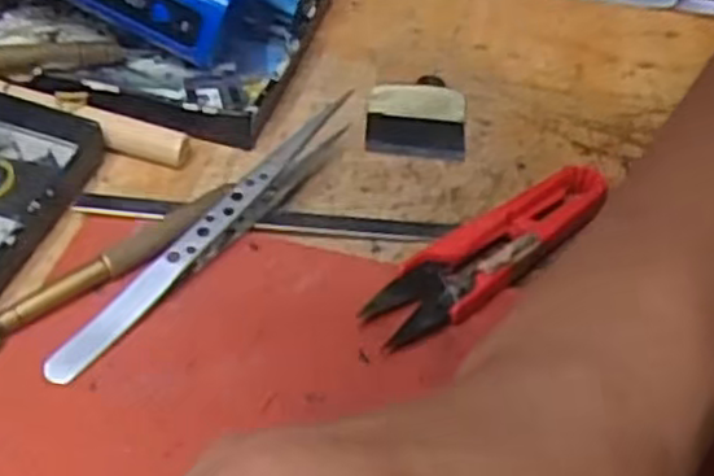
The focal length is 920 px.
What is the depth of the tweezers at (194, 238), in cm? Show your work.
Edge pixels: (43, 366), (347, 101)
True span across the view ≈ 12.2 cm
Span in the image = sqrt((347 - 43)^2 + (366 - 101)^2) = 403 px
Depth = focal length * true span / span in the image = 920 * 12.2 / 403 = 27.9 cm
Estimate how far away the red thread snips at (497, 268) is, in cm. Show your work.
Edge pixels: (365, 325), (591, 168)
True span across the view ≈ 8.5 cm
Span in the image = sqrt((591 - 365)^2 + (325 - 168)^2) = 275 px
Depth = focal length * true span / span in the image = 920 * 8.5 / 275 = 28.4 cm
